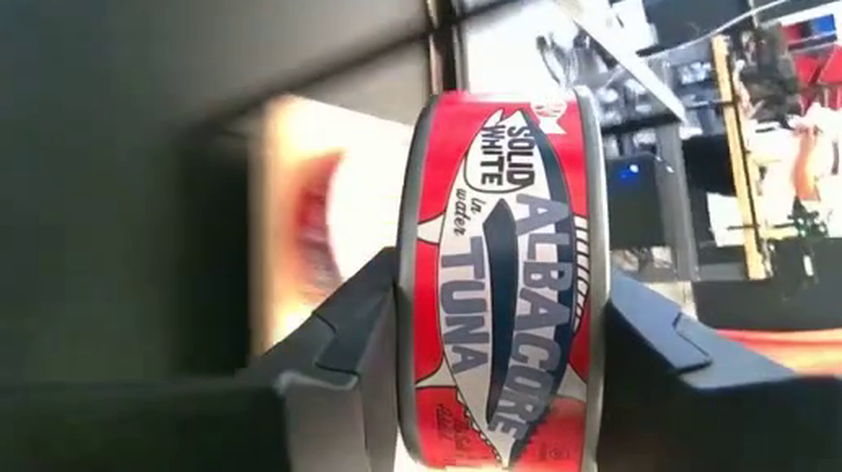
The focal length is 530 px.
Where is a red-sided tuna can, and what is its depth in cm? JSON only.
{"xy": [504, 205], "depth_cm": 8.5}
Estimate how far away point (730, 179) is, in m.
2.82
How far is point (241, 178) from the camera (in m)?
0.27
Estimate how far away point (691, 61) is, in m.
2.83
